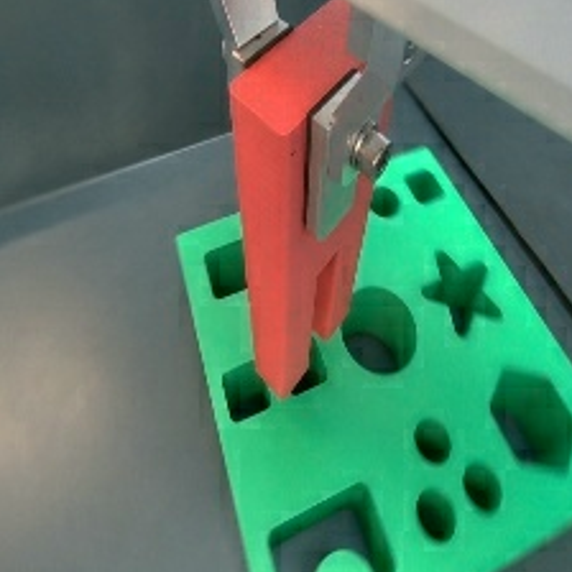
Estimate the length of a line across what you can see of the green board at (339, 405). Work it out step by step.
True span ≈ 22.9 cm
Endpoints: (222, 448), (547, 331)
Apparent span = √((547 − 222)² + (448 − 331)²) = 345 px
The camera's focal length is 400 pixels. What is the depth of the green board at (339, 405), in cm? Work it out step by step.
Depth = focal length × true span ÷ apparent span = 400 × 22.9 ÷ 345 = 26.6 cm
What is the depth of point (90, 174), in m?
0.41
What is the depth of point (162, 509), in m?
0.27
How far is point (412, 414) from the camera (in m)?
0.25
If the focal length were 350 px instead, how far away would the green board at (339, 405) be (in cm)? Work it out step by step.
Depth = focal length × true span ÷ apparent span = 350 × 22.9 ÷ 345 = 23.2 cm
